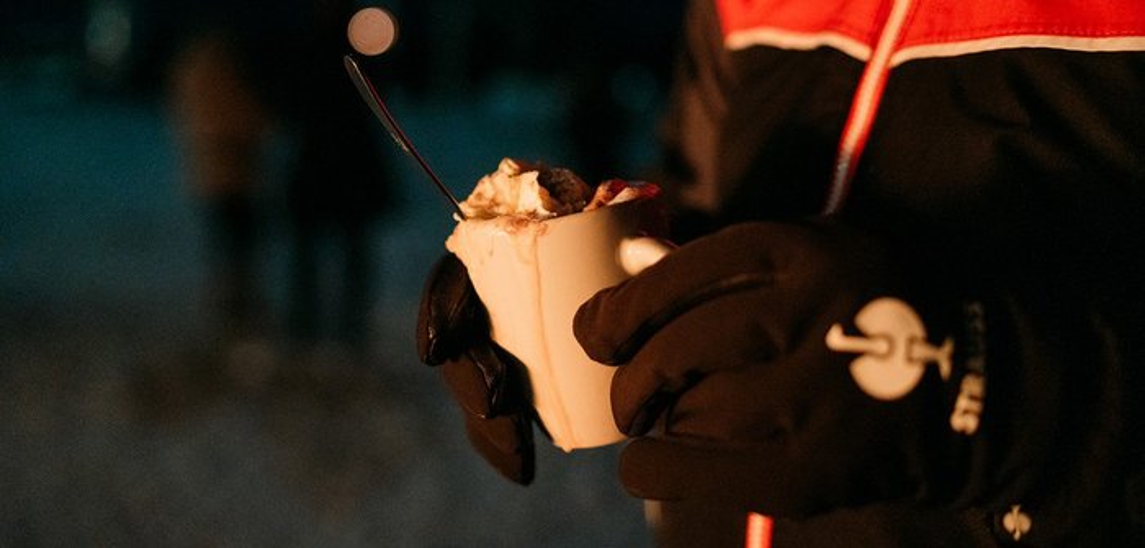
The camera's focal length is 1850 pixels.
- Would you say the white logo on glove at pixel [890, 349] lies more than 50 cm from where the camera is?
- yes
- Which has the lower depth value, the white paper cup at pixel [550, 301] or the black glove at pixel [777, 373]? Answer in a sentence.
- Of the white paper cup at pixel [550, 301] and the black glove at pixel [777, 373], the camera is closer to the black glove.
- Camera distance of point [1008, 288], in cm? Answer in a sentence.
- In this image, the depth of point [1008, 288] is roughly 71.2 cm.
